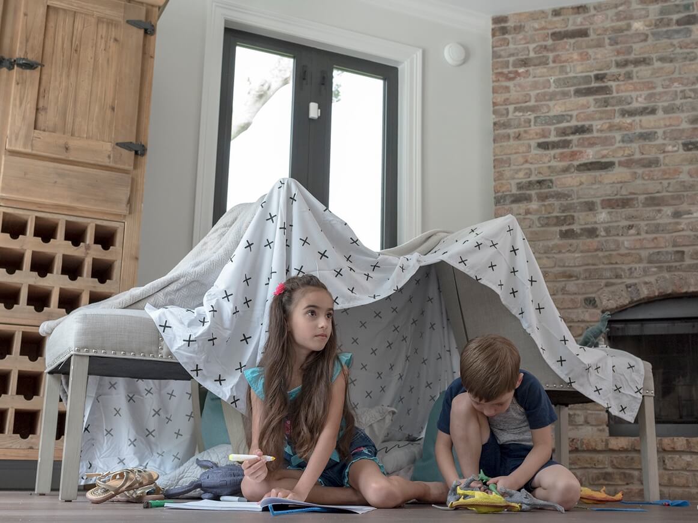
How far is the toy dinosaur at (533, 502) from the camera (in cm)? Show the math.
Endpoints: (497, 491), (564, 511)
Real size ≈ 17.9 cm
Size in pixels = √((564 - 497)² + (511 - 491)²) = 70 px
Focal length ≈ 760 px
Distance from the camera = focal length · real size / size in pixels = 760 · 17.9 / 70 = 194.3 cm
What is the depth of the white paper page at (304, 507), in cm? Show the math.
Endpoints: (260, 502), (370, 511)
Real size ≈ 24.3 cm
Size in pixels = √((370 - 260)² + (511 - 502)²) = 110 px
Distance from the camera = focal length · real size / size in pixels = 760 · 24.3 / 110 = 167.9 cm
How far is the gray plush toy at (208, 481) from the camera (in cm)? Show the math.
Endpoints: (163, 491), (240, 492)
Real size ≈ 21.5 cm
Size in pixels = √((240 - 163)² + (492 - 491)²) = 77 px
Distance from the camera = focal length · real size / size in pixels = 760 · 21.5 / 77 = 212.2 cm
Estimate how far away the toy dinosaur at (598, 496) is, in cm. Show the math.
Endpoints: (580, 494), (623, 496)
Real size ≈ 14.6 cm
Size in pixels = √((623 - 580)² + (496 - 494)²) = 43 px
Distance from the camera = focal length · real size / size in pixels = 760 · 14.6 / 43 = 258.0 cm
